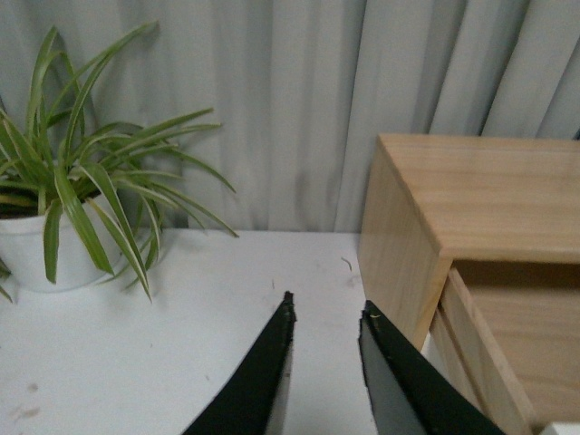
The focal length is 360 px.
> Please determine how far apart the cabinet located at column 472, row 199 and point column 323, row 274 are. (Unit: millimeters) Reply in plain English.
In the real scene, the cabinet located at column 472, row 199 and point column 323, row 274 are separated by 277 millimeters, point to point.
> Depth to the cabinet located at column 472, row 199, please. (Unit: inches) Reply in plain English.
In this image, the depth of the cabinet located at column 472, row 199 is roughly 12.9 inches.
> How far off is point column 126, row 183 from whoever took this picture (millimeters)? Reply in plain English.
Measured from the camera, point column 126, row 183 is 467 millimeters away.
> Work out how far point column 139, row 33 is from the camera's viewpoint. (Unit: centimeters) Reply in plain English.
Point column 139, row 33 lies at roughly 47.4 centimeters from the camera.
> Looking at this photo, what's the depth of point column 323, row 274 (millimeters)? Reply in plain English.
The depth of point column 323, row 274 is 559 millimeters.
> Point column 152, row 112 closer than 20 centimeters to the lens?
no
